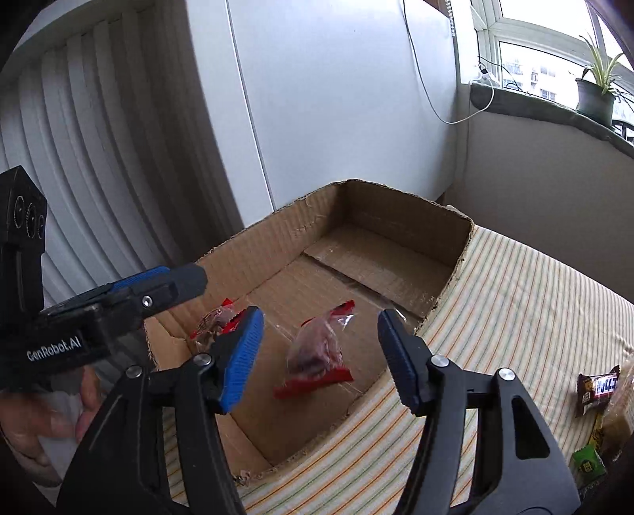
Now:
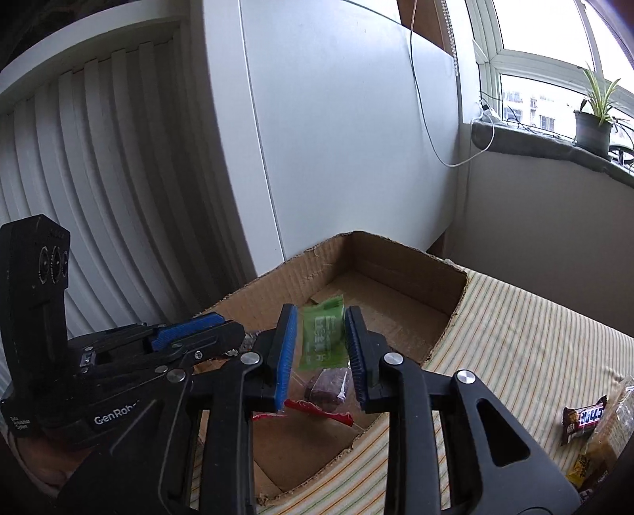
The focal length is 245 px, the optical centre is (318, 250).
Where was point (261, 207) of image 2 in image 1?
[246, 153]
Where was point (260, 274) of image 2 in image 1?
[247, 225]
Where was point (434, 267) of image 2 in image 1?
[436, 215]
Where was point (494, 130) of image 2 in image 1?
[494, 91]
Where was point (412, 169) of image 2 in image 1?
[409, 123]
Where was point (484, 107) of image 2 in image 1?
[483, 71]
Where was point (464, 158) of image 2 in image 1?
[463, 116]
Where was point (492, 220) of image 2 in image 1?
[493, 182]
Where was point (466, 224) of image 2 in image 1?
[466, 185]
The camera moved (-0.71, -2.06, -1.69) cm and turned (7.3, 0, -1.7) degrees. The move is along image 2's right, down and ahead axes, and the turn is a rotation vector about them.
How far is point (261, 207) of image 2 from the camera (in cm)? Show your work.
In image 1: (246, 153)
Lens distortion: too large to triangulate
Estimated depth: about 22.0 cm
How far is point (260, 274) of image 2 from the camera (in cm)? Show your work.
In image 1: (247, 225)
Lens distortion: small
Corrected for the turn = (247, 225) rotated by (-7.3, 0, 1.7) degrees = (248, 254)
Shift in y = 254 - 274 = -20 px
Pixels from centre = 254 - 250 = 4 px
Depth = (focal length * move down - pixels from centre * move ahead) / shift = (245 * (-2.06) - 4 * (-1.69)) / (-20) = (-504.7 - (-6.76)) / (-20) = -497.94 / (-20) = 24.9 cm
